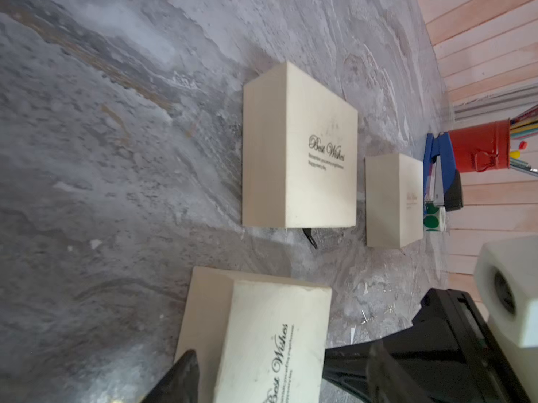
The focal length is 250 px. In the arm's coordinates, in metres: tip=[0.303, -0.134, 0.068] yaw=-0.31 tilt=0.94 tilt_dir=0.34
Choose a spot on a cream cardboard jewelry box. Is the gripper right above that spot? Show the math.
Cream cardboard jewelry box: at (254, 319)
Spot straight below the gripper: (257, 344)
Gap right in the picture ≈ -0.002 m
Gap up in the picture ≈ 0.010 m
Picture right, in the arm's axes = (cos(yaw), sin(yaw)) = (cos(-0.31), sin(-0.31)) = (0.952, -0.305)
Picture up, in the arm's axes = (-sin(yaw), cos(yaw)) = (0.305, 0.952)
Move = gap right × picture right + gap up × picture up = -0.002 × (0.952, -0.305) + 0.010 × (0.305, 0.952) = (0.001, 0.010) m
Target = tip + move = (0.303, -0.134) + (0.001, 0.010) = (0.304, -0.124) m
Distance to move = √(0.001² + 0.010²) = 0.010 m
Lined up (within 0.02 m)? 0.010 < 0.02, so yes
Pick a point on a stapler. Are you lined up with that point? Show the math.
Stapler: at (441, 180)
Spot straight below the gripper: (257, 344)
Gap right in the picture ≈ 0.410 m
Gap up in the picture ≈ 0.122 m
Picture right, in the arm's axes = (cos(yaw), sin(yaw)) = (cos(-0.31), sin(-0.31)) = (0.952, -0.305)
Picture up, in the arm's axes = (-sin(yaw), cos(yaw)) = (0.305, 0.952)
Move = gap right × picture right + gap up × picture up = 0.410 × (0.952, -0.305) + 0.122 × (0.305, 0.952) = (0.428, -0.009) m
Target = tip + move = (0.303, -0.134) + (0.428, -0.009) = (0.731, -0.143) m
Distance to move = √(0.428² + (-0.009)²) = 0.428 m
Lined up (within 0.02 m)? 0.428 ≥ 0.02, so no
